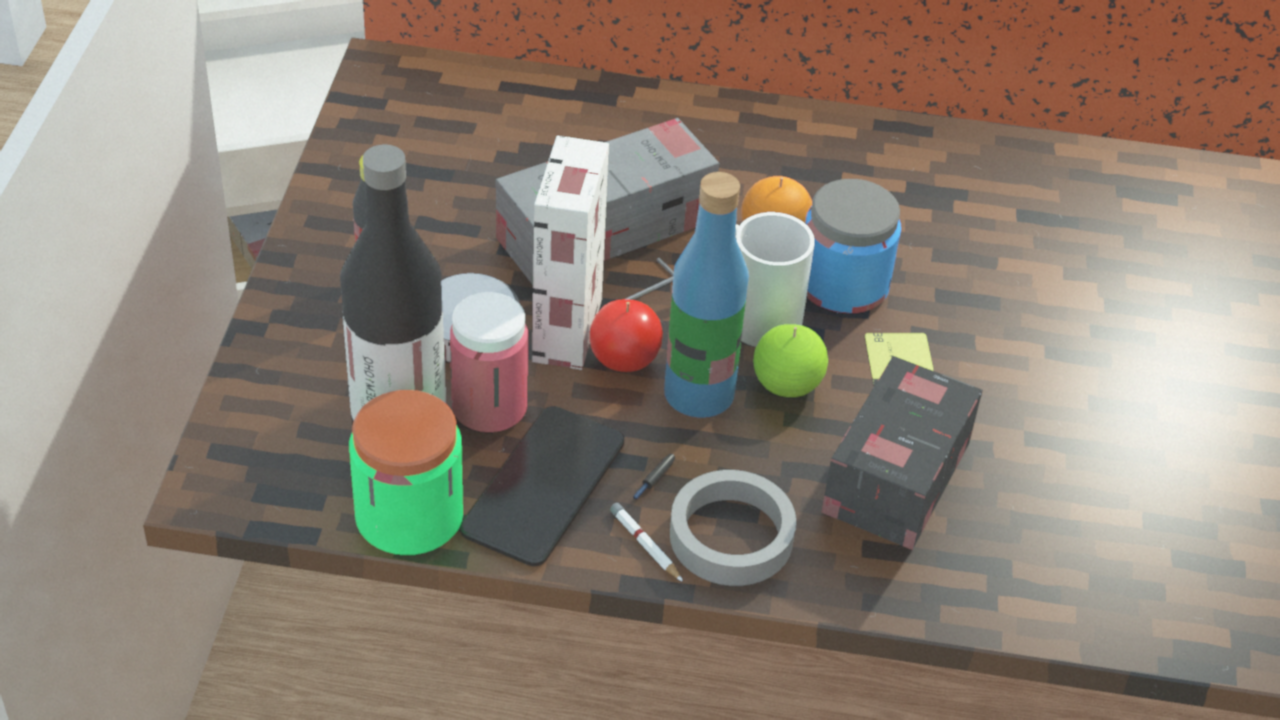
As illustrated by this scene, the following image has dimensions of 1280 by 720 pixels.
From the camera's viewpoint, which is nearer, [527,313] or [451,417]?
[451,417]

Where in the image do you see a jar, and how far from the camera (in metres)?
[852,245], 1.691 metres

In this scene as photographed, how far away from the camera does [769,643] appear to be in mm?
2460

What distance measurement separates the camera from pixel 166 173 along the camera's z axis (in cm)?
199.0

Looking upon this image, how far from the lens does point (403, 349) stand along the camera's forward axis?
4.907ft

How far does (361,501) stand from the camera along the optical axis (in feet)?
4.958

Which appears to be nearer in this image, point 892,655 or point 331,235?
point 892,655

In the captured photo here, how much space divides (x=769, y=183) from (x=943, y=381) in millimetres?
280

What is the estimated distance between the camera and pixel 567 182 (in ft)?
5.195

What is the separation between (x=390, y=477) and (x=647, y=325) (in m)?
0.290

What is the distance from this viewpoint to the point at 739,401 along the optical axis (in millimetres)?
1672

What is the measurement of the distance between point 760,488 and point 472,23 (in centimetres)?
72.5

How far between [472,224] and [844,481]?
462mm

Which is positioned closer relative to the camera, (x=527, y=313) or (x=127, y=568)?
(x=527, y=313)

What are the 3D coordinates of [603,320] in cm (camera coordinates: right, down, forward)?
(-3.1, -3.3, 165.9)

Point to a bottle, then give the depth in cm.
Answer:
[391,293], 145.9 cm

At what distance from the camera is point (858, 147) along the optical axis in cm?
191.5

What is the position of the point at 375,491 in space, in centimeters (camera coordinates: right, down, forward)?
(-19.9, 9.9, 148.7)

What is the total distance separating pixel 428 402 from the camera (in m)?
1.507
